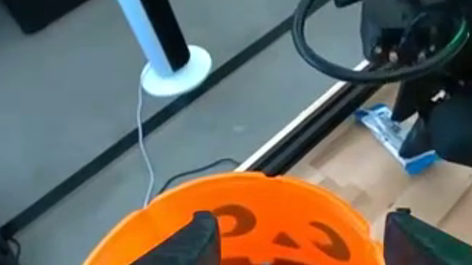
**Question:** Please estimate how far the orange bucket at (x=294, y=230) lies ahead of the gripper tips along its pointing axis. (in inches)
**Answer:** 7.0

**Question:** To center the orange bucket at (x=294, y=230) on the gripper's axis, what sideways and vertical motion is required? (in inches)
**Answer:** right: 0.4; down: 3.9

